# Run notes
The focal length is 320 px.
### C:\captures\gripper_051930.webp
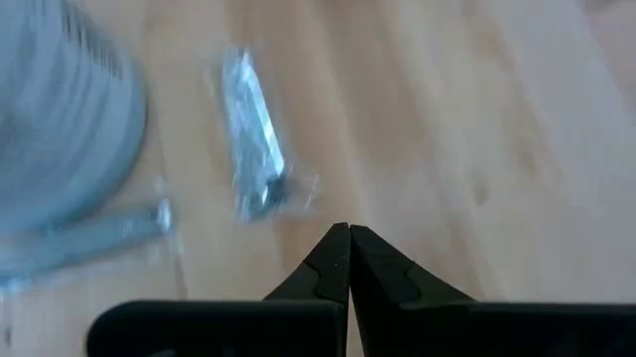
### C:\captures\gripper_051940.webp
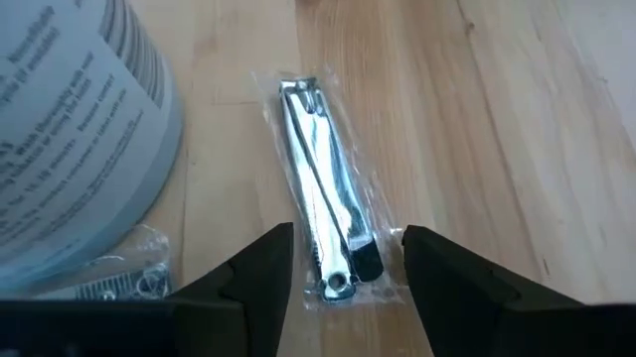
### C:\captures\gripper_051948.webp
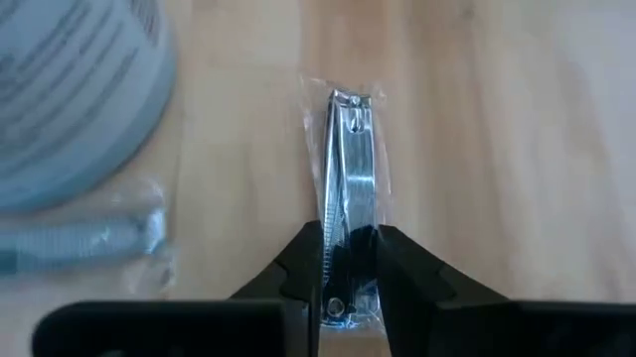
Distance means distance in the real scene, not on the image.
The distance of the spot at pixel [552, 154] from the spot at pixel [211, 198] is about 14cm.
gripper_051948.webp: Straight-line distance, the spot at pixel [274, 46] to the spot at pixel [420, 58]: 6cm.
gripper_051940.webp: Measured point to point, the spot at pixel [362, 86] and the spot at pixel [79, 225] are 11cm apart.
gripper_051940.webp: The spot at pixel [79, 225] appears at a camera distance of 8cm.
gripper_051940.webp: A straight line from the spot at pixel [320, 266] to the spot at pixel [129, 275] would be 6cm long.
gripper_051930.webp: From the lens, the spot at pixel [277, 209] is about 15cm away.
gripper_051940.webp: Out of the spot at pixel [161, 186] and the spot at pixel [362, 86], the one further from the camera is the spot at pixel [362, 86].
